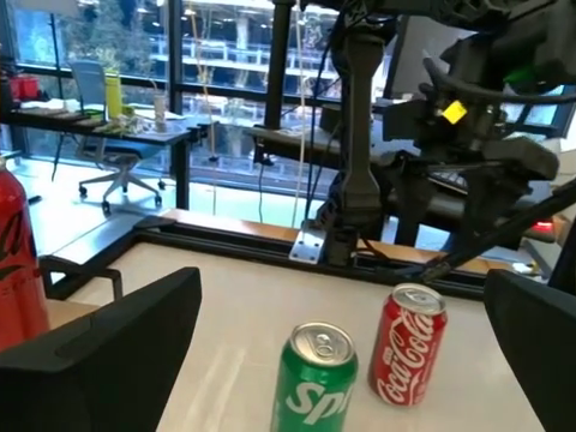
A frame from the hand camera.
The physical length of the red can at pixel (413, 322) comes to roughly 129 mm.
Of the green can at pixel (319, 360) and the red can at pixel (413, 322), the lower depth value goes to the green can.
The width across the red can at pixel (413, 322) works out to 60 mm.
